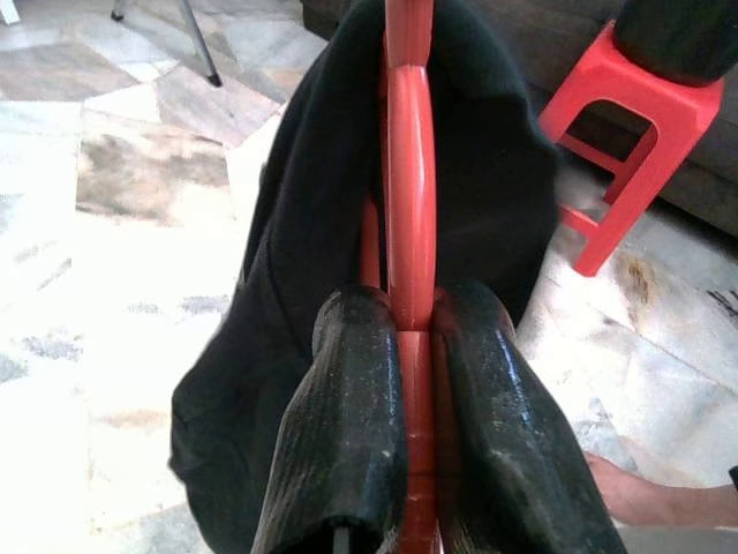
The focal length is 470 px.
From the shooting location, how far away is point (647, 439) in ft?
3.028

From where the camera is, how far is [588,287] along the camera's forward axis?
1.145m

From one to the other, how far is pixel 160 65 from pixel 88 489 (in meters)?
1.076

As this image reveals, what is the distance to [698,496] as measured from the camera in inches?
28.97

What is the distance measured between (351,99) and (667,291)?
1.331 m

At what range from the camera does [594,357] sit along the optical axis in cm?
101.9

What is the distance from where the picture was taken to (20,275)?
32.10 inches

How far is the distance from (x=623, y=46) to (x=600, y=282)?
538mm

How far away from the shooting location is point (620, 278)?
119.1 centimetres

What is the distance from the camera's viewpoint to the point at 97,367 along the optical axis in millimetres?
750

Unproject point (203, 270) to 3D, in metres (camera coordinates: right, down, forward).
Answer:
(-0.332, -0.012, 0.900)

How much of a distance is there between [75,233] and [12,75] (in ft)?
1.761

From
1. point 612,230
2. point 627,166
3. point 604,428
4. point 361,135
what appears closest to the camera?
point 361,135

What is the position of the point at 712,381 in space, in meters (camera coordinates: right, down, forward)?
(0.767, 0.238, 1.054)

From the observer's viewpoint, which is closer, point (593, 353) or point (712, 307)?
point (593, 353)

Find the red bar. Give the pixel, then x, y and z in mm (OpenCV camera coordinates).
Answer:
(408, 264), at (6, -2, 87)

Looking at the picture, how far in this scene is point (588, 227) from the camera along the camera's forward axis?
1098mm

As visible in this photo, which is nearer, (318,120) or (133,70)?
(318,120)
